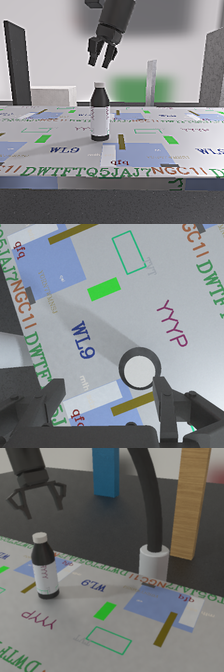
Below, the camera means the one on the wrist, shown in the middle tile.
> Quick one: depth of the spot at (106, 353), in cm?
34.1cm
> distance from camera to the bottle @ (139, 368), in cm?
17.7cm
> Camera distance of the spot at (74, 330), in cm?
35.5cm
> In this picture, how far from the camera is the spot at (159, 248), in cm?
34.7cm
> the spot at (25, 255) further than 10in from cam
yep
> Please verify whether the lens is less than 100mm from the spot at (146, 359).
nope
